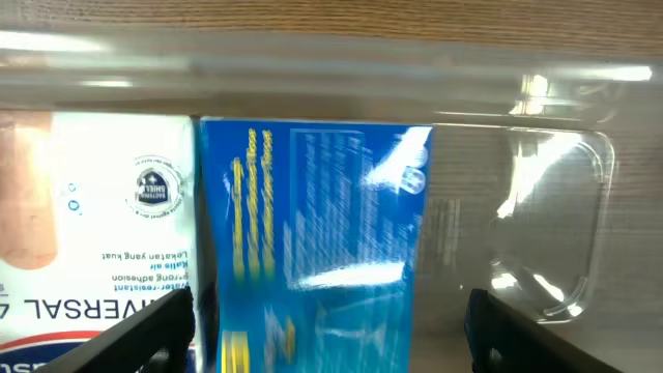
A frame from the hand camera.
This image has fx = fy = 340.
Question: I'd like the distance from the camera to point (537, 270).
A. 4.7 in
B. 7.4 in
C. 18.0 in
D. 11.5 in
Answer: B

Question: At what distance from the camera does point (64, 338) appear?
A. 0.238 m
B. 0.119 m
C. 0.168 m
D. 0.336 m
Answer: B

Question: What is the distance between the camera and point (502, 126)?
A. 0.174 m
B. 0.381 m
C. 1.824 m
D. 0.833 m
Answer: A

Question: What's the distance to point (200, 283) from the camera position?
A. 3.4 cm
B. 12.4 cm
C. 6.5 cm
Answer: B

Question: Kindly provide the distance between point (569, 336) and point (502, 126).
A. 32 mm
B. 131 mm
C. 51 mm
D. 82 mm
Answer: B

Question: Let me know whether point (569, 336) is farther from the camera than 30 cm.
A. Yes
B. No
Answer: B

